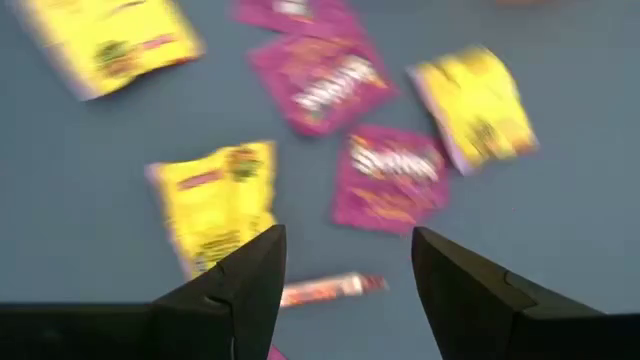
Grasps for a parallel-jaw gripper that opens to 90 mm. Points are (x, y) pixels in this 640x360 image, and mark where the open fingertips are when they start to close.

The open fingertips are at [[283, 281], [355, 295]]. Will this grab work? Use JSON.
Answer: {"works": false, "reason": "slips"}

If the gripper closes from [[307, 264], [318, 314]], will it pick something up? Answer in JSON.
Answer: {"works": true}

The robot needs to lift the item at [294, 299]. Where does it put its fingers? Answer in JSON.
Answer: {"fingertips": [[320, 259], [330, 315]]}

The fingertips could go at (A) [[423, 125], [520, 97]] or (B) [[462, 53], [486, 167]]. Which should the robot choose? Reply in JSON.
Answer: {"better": "A", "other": "slips"}

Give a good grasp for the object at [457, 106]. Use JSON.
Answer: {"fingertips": [[424, 127], [519, 93]]}

